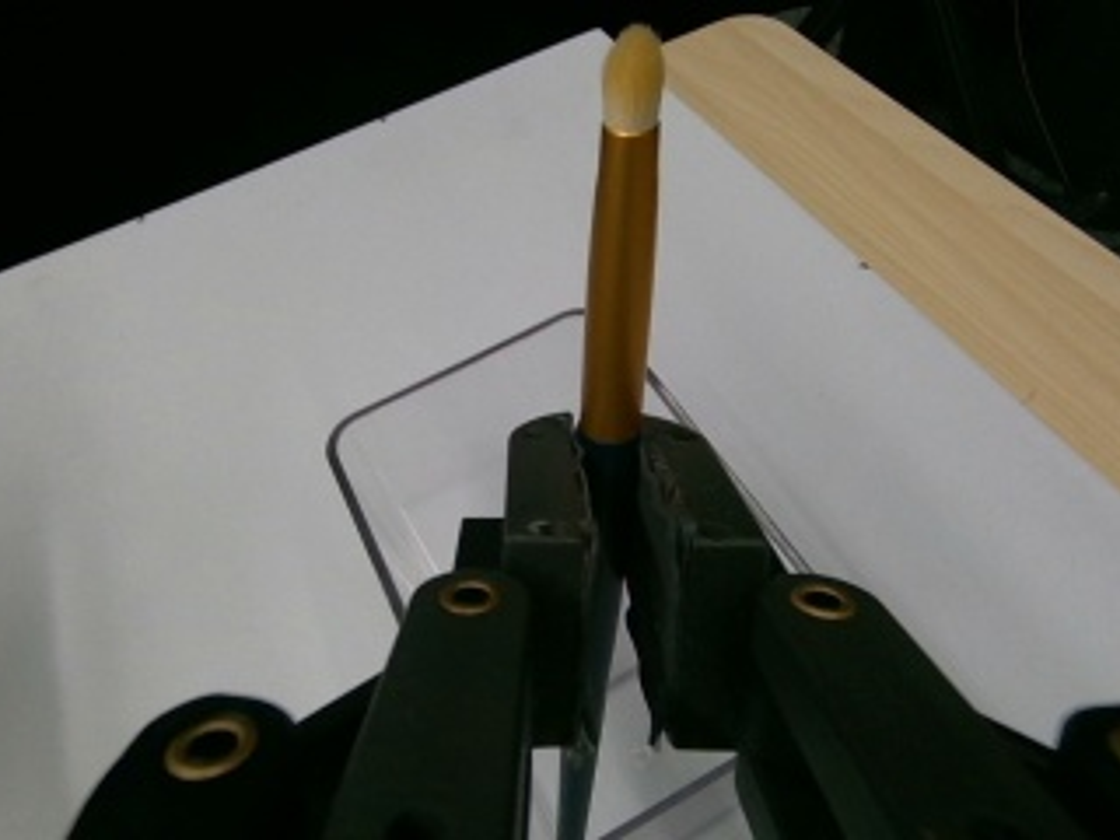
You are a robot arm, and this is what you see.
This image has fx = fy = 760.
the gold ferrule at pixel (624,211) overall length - 1.4 inches.
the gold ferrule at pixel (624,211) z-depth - 3.2 inches.
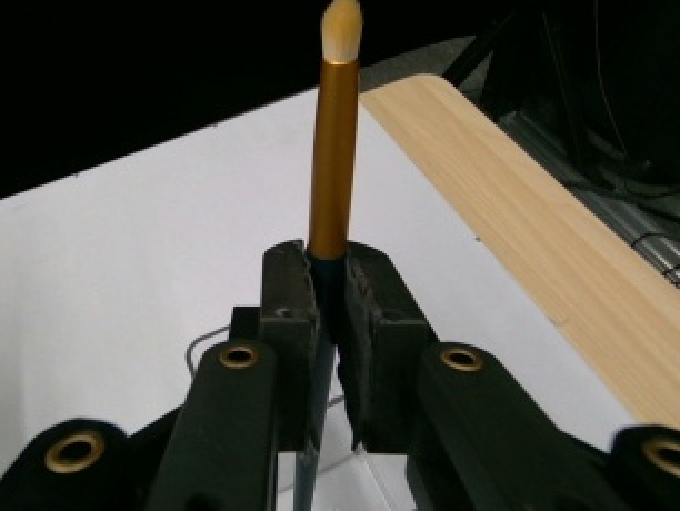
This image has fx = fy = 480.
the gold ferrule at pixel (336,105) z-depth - 3.2 inches.
